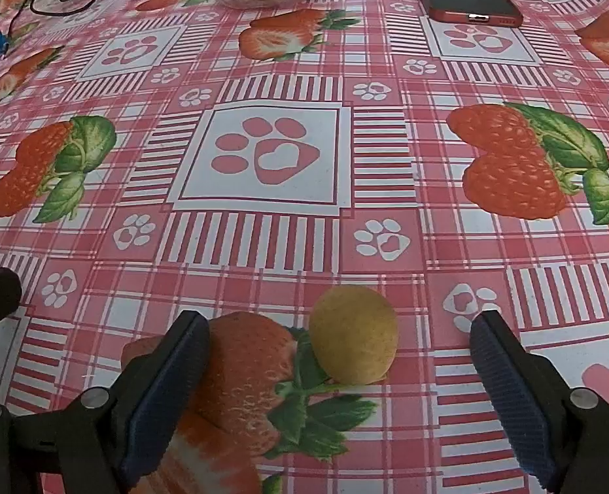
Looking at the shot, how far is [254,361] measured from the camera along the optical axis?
12.1cm

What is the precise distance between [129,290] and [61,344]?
1.39 inches

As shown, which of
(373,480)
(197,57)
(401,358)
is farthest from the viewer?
(197,57)

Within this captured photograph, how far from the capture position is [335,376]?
4.39 inches

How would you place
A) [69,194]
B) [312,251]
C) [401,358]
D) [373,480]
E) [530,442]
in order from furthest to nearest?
[69,194]
[312,251]
[401,358]
[373,480]
[530,442]

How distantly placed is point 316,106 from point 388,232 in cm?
8.4

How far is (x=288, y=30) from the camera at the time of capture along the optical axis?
0.803ft

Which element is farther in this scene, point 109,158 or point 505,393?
point 109,158

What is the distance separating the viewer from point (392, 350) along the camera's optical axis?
106mm

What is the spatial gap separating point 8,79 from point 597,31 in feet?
1.677

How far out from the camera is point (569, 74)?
19.8 cm

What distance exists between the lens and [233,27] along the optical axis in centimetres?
26.0

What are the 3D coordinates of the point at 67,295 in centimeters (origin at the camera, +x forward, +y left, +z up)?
(14.0, 9.4, -2.1)

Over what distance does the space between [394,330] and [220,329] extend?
56mm

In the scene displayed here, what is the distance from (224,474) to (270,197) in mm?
103

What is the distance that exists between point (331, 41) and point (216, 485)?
242mm

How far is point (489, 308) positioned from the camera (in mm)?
123

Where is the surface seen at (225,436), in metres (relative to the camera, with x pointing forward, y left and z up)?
(0.108, 0.024, -0.056)

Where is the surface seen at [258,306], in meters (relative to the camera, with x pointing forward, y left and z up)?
(0.132, 0.015, -0.020)

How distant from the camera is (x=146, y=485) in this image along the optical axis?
9.9 centimetres

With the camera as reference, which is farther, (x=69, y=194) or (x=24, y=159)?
(x=24, y=159)

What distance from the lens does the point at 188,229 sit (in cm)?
15.2
